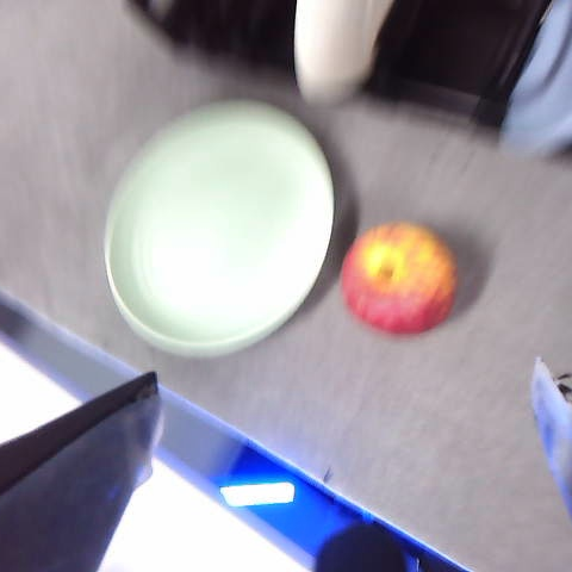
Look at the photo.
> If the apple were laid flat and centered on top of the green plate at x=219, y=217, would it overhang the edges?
No.
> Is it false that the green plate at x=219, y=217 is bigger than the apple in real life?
No.
